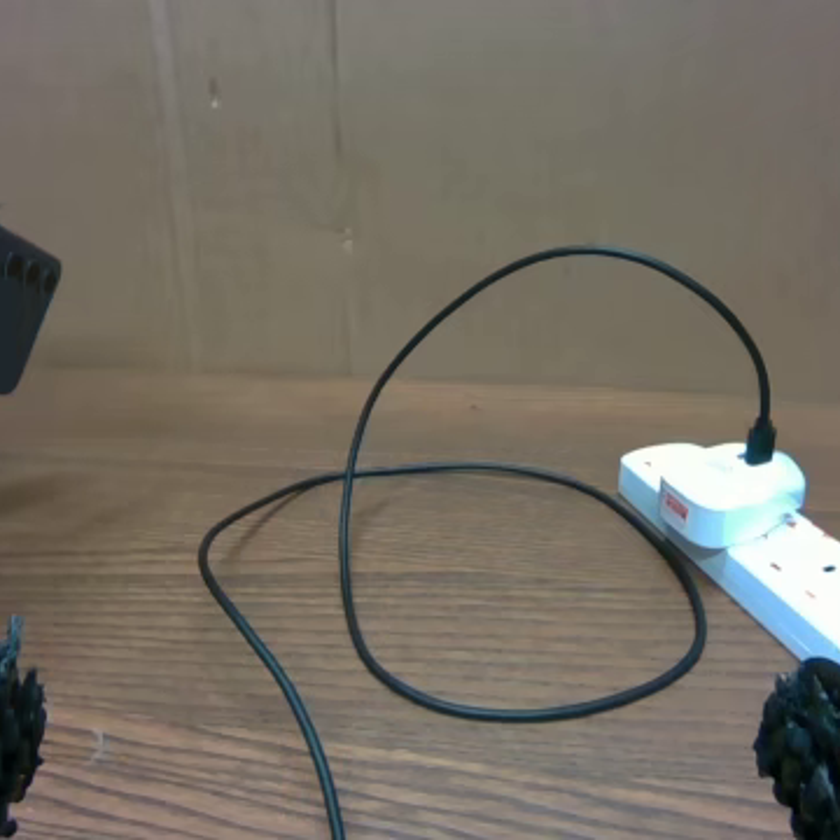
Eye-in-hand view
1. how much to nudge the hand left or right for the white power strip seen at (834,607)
Right: 18.1cm
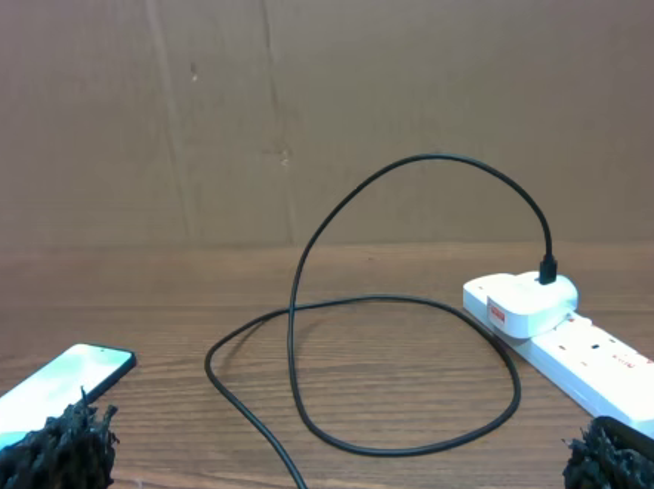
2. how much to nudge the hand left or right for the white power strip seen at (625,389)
Right: 18.3cm
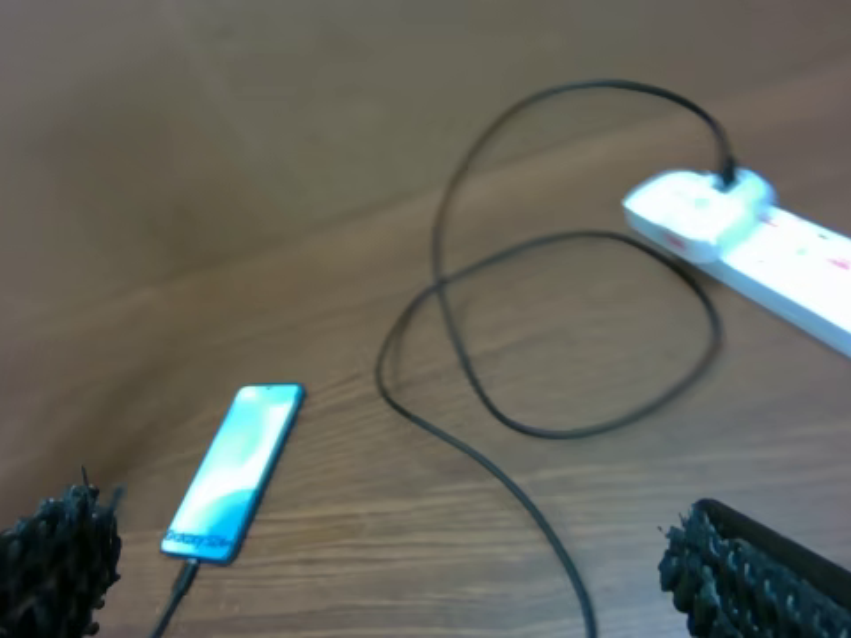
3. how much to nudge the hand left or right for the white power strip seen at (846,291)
Right: 25.9cm
